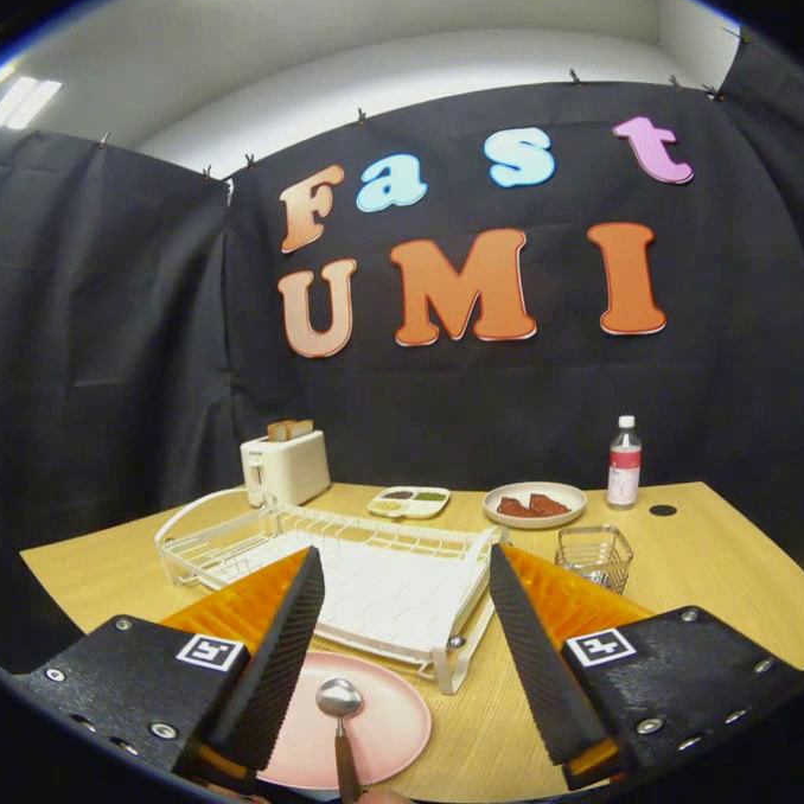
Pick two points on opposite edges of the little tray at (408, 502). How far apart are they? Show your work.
Actual span ≈ 15.5 cm
Edge pixels: (369, 502), (448, 502)
Span in the image = 448 - 369 = 79 px
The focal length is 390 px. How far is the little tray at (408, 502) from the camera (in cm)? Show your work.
Distance from the camera = focal length · actual span / span in the image = 390 · 15.5 / 79 = 76.5 cm
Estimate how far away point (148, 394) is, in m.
1.00
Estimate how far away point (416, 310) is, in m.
0.96
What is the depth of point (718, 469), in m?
0.65
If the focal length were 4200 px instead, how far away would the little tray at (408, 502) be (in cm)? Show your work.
Distance from the camera = focal length · actual span / span in the image = 4200 · 15.5 / 79 = 824.1 cm
